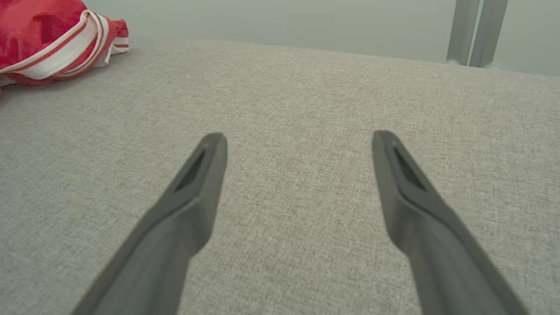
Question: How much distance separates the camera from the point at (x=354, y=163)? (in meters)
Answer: Close to 0.231 m.

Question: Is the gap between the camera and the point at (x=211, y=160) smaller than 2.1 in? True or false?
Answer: False

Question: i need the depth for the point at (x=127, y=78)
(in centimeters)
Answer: 35.9 cm.

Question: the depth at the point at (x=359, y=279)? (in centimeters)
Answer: It's 17.3 cm away.

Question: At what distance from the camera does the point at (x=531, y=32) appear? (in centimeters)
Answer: Roughly 54.6 cm.

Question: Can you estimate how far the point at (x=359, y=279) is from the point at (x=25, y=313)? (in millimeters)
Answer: roughly 158 mm

